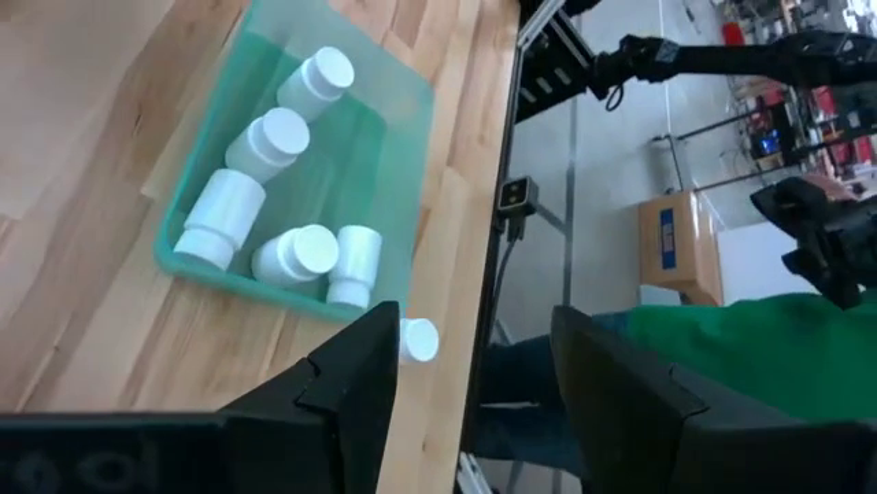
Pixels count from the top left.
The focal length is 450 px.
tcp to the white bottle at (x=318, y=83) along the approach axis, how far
29.2 centimetres
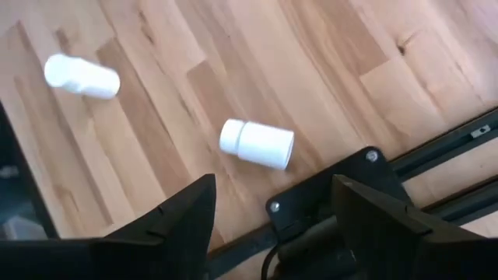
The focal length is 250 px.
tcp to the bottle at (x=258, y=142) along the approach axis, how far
13.3 centimetres
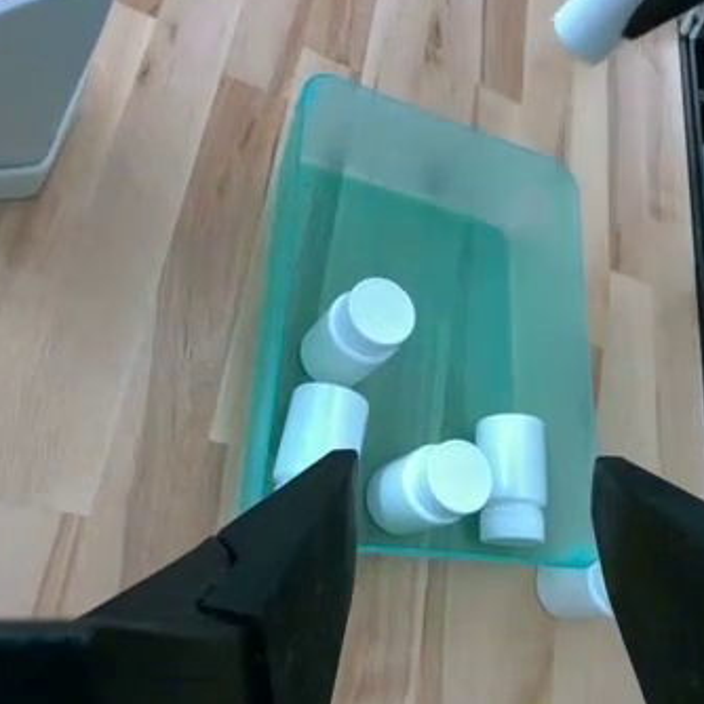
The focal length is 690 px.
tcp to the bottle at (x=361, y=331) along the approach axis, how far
21.9 centimetres
